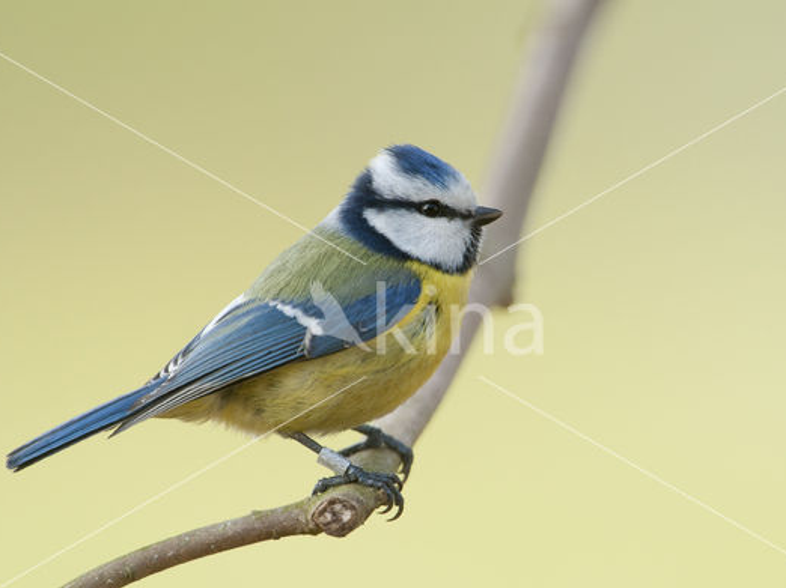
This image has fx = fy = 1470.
What does the bird measure lengthwise in meters? Digits only.
=> 0.107
Can you tell whether the bird is broader than 0.1 m?
=> No.
